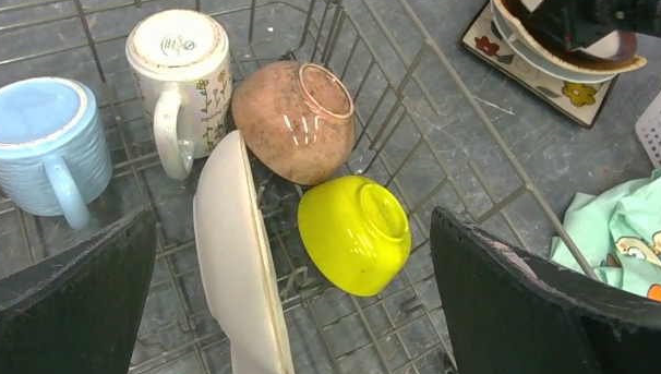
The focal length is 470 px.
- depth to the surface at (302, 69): 42cm
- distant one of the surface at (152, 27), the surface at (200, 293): the surface at (200, 293)
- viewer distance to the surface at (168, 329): 44cm
